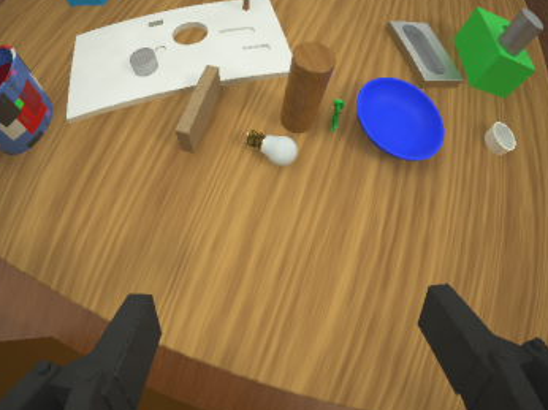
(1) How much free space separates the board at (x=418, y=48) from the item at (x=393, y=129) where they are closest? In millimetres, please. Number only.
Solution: 29
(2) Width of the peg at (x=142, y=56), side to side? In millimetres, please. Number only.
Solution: 24
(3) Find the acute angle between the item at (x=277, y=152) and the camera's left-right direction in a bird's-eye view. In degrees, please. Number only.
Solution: 24
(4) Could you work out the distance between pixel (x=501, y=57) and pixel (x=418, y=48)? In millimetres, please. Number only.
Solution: 97
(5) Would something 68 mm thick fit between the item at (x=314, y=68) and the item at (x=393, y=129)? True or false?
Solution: False
